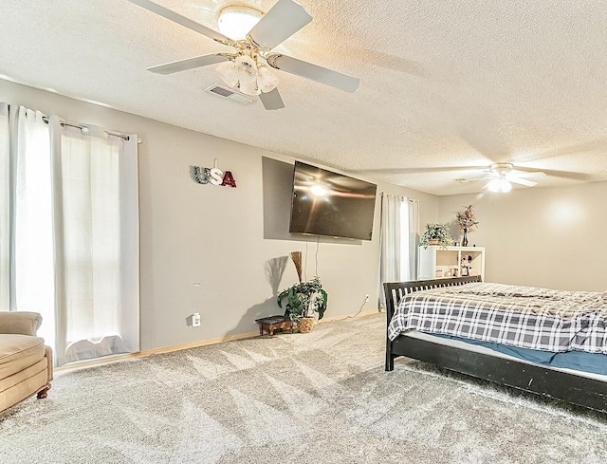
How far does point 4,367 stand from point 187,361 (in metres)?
1.48

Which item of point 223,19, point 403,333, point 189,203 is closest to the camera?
point 223,19

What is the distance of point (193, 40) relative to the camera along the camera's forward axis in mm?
2197

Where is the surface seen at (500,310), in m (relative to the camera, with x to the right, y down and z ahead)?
(1.43, 0.57, 2.68)

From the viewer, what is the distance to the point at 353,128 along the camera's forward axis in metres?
3.69

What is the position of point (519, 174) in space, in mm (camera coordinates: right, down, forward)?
(3072, -824, 5246)

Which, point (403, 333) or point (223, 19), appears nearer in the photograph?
point (223, 19)

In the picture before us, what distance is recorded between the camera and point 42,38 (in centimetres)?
217

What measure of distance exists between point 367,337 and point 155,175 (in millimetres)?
2994

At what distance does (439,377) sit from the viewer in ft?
9.99

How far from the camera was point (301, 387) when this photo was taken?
9.12ft

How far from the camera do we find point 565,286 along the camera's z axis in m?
6.23

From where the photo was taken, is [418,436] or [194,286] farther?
[194,286]

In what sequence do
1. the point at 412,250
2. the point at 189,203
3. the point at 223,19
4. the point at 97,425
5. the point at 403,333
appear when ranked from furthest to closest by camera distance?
1. the point at 412,250
2. the point at 189,203
3. the point at 403,333
4. the point at 97,425
5. the point at 223,19

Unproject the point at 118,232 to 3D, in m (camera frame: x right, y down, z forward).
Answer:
(-1.71, 0.01, 3.39)

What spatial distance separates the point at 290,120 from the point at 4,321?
271cm

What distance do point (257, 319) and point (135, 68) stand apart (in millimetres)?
2990

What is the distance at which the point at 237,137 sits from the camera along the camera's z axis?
411cm

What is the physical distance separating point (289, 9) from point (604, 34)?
1737 mm

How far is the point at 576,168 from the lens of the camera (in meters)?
5.03

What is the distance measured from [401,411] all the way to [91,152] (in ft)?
10.6

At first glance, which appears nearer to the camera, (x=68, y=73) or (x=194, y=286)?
(x=68, y=73)

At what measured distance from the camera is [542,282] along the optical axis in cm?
645
